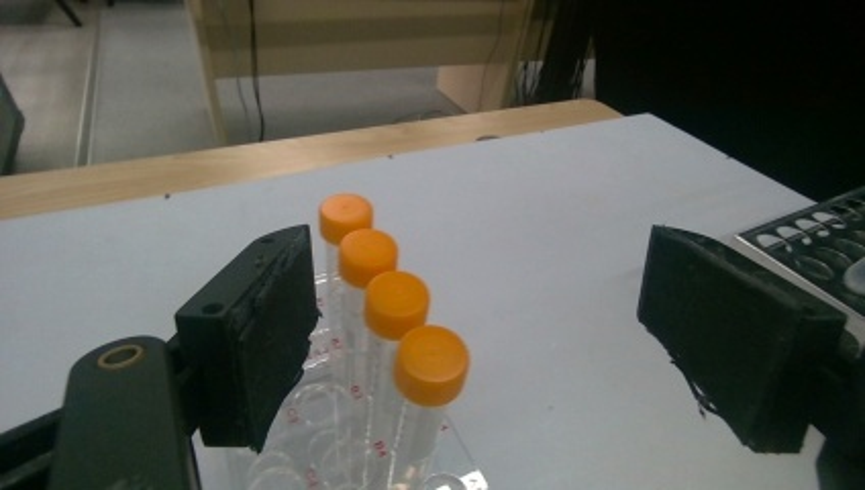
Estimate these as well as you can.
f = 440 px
required jaw opening for the orange cap near column 431, row 364 = 0.020 metres
